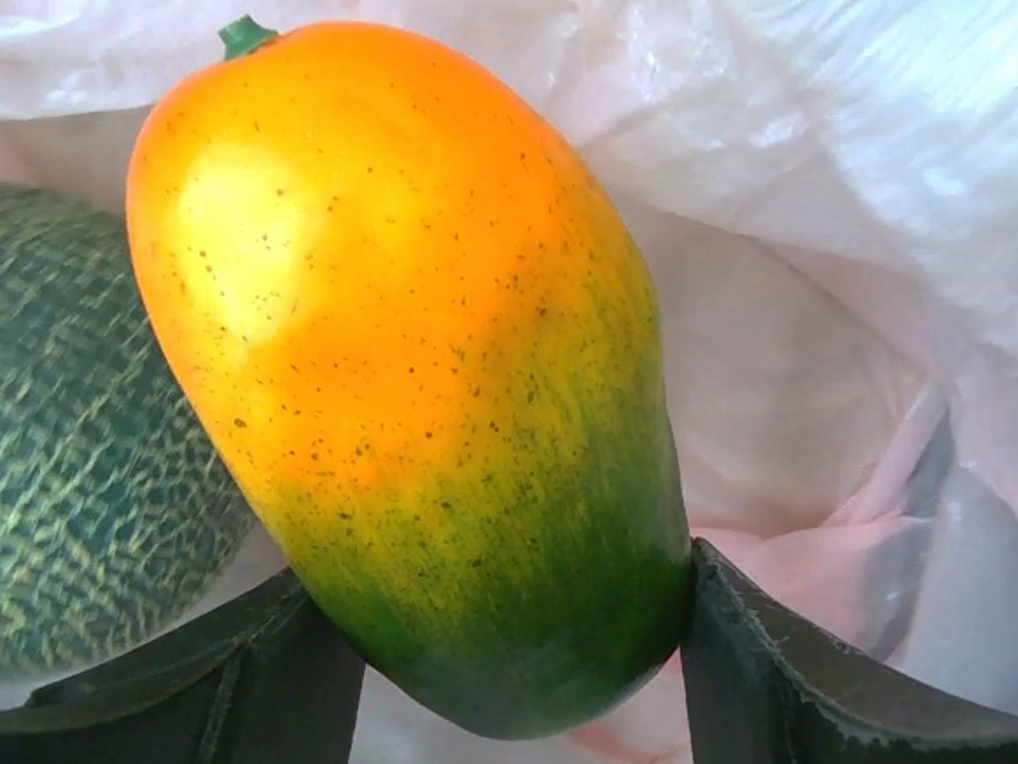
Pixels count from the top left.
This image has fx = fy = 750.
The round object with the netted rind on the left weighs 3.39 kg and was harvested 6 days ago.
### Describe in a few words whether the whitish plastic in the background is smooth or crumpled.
crumpled and wrinkled

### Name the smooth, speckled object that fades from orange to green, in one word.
papaya

### Looking at the orange-green fruit at (410, 350), how wide is it? A rough figure will do.
2 inches.

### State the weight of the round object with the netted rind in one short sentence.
It weighs 3.39 kg.

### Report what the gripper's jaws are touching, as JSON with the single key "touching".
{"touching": "papaya"}

